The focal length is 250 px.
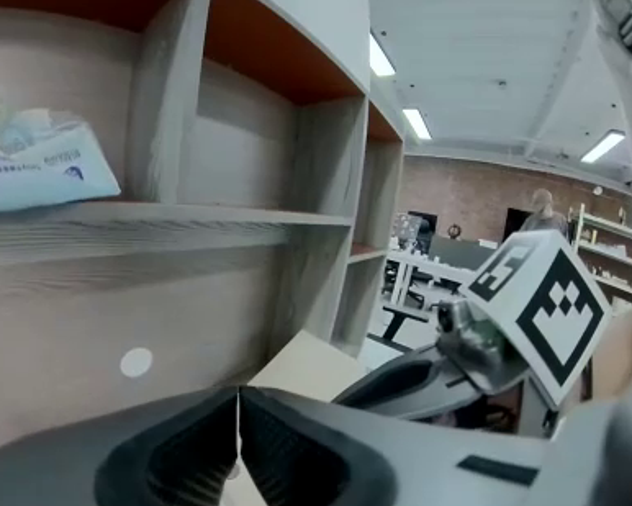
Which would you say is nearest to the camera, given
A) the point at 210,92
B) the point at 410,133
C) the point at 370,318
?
the point at 210,92

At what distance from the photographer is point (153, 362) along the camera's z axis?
285mm

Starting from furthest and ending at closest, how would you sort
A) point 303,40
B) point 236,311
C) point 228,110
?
point 236,311 > point 228,110 > point 303,40

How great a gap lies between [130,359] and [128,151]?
0.272 meters

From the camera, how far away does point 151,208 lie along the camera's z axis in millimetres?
139

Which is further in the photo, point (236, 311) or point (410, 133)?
point (410, 133)

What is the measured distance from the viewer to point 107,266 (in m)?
0.210

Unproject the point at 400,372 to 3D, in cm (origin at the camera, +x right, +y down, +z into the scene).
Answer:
(7.0, 9.2, 18.9)

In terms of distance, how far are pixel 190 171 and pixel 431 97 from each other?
3990mm

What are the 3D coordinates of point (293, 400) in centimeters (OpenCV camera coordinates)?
(-0.6, 6.1, 9.4)

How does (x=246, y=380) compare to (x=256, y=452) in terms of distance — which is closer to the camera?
(x=256, y=452)

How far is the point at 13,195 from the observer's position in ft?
0.178

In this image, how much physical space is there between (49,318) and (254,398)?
0.262 meters

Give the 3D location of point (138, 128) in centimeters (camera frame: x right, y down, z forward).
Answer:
(-16.3, -12.7, 18.4)

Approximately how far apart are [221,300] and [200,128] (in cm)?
26.7

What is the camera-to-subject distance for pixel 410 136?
4.499m

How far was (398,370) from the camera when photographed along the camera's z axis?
7.50 inches

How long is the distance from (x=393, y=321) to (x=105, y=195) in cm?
140.6

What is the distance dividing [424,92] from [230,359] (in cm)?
395.2

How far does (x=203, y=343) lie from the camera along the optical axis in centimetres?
36.5

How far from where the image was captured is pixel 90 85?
6.22 inches

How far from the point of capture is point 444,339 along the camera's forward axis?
178 millimetres

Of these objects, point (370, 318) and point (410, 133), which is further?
point (410, 133)
